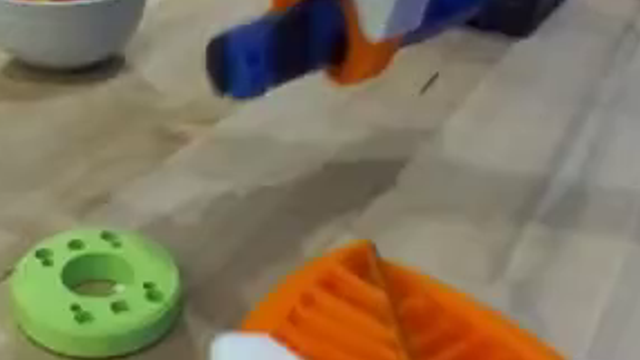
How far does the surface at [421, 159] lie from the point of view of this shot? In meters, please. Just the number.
0.600
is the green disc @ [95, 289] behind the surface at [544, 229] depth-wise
Nope.
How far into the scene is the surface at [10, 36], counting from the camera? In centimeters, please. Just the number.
61.1
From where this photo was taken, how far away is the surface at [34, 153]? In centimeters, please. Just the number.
54.5
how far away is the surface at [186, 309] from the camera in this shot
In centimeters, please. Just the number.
42.9
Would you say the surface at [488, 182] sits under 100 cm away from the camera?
Yep.
